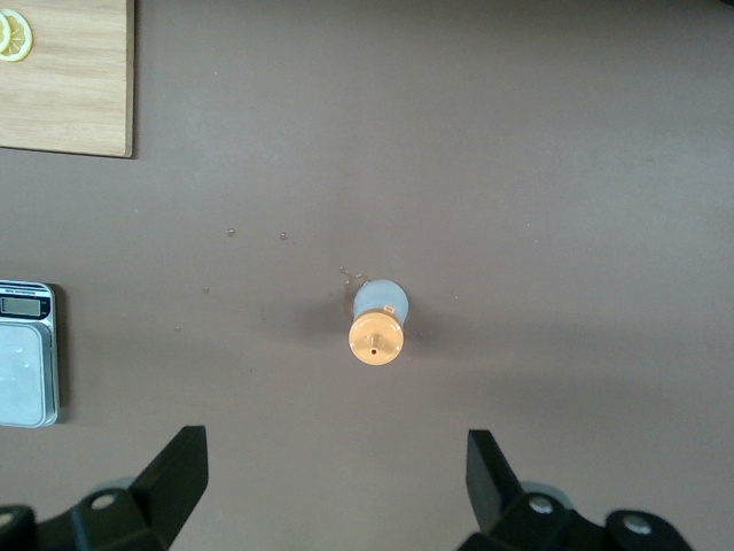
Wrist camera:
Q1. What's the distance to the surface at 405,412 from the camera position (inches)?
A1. ~23.9 in

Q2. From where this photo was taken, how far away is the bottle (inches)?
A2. ~16.8 in

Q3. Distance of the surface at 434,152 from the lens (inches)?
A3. ~21.9 in

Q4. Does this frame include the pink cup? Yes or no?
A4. no

